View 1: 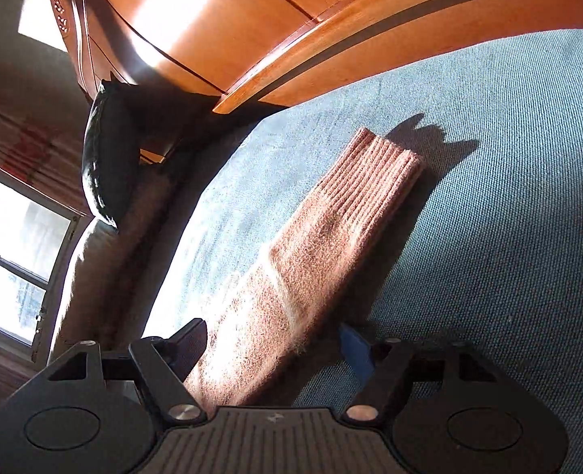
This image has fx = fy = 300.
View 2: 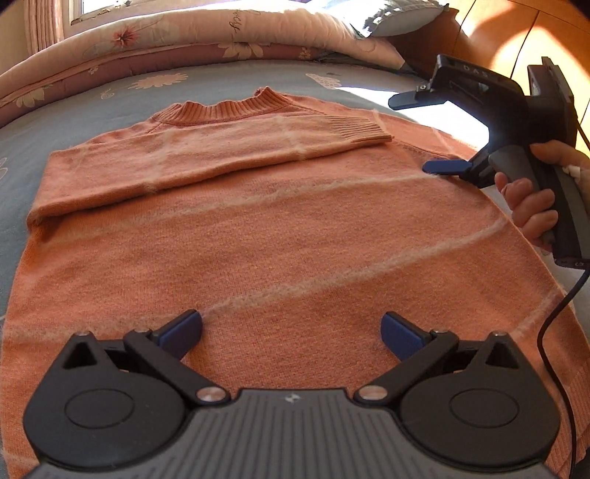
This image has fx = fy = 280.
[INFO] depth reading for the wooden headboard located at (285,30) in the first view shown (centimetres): 25.7
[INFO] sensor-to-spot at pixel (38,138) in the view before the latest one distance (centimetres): 156.5
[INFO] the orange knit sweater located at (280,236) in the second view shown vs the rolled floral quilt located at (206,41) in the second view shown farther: rolled floral quilt
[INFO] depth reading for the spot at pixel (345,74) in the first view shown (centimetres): 27.0
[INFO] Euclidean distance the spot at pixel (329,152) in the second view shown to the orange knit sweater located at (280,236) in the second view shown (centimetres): 13.4
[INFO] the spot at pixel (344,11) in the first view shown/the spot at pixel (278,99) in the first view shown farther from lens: spot at pixel (278,99) in the first view shown
